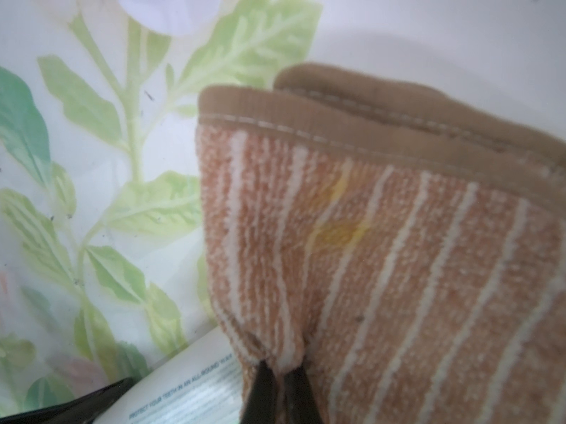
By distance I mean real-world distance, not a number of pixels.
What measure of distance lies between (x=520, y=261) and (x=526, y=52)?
0.062 meters

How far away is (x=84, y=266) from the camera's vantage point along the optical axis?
122 millimetres

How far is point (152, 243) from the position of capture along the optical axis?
0.113 meters

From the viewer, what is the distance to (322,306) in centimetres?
8.2

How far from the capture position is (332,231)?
8.2cm

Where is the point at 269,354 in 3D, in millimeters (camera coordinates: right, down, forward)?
(-4, 43, 75)

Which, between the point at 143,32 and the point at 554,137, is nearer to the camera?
the point at 554,137

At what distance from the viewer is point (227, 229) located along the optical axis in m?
0.081

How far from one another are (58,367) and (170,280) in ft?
0.333

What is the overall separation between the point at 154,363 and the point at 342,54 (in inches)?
6.43

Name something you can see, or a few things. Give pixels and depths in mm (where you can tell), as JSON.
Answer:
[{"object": "tube", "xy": [188, 389], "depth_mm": 106}, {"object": "brown striped towel", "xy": [424, 275]}]

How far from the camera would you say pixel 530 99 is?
79mm

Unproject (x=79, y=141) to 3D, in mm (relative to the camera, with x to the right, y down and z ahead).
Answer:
(-93, -30, 108)

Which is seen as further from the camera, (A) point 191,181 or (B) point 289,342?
(A) point 191,181

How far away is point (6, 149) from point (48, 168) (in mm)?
23

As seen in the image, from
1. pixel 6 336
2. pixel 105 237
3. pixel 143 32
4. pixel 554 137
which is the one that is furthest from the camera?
pixel 6 336

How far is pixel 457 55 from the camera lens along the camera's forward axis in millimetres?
80

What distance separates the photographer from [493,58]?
0.079m
